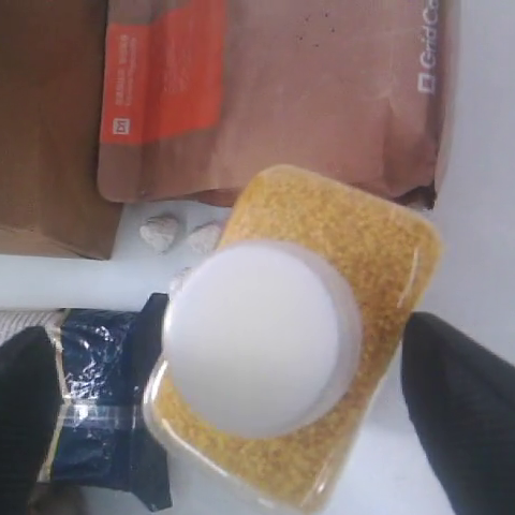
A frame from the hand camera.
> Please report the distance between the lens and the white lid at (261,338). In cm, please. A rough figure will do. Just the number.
10
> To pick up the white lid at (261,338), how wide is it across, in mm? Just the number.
41
